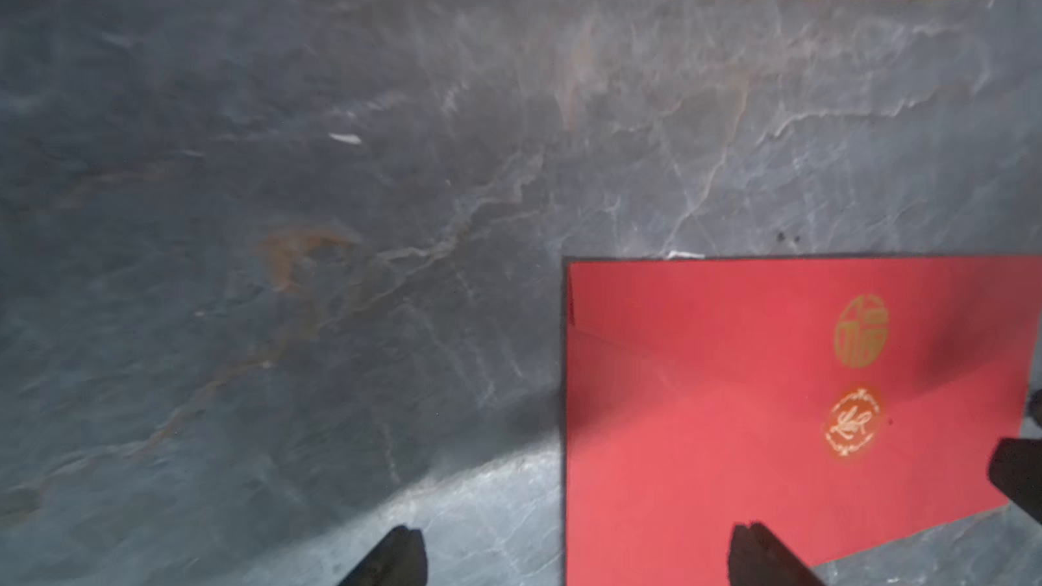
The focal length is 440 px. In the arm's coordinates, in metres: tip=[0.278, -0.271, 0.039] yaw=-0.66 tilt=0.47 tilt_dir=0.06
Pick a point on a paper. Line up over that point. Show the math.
Paper: pixel (802, 396)
Going straight down, the gripper lands at: (537, 466)
Offset right in the picture ≈ 0.096 m
Offset up in the picture ≈ 0.006 m
Picture right, in the arm's axes = (cos(yaw), sin(yaw)) = (cos(-0.66), sin(-0.66)) = (0.790, -0.613)
Picture up, in the arm's axes = (-sin(yaw), cos(yaw)) = (0.613, 0.790)
Move = offset right * picture right + offset up * picture up = 0.096 * (0.790, -0.613) + 0.006 * (0.613, 0.790) = (0.080, -0.054) m
New position = tip + move = (0.278, -0.271) + (0.080, -0.054) = (0.358, -0.325) m
Distance to move = sqrt(0.080^2 + (-0.054)^2) = 0.097 m
Lined up before moving (within 0.02 m)? 0.097 >= 0.02, so no
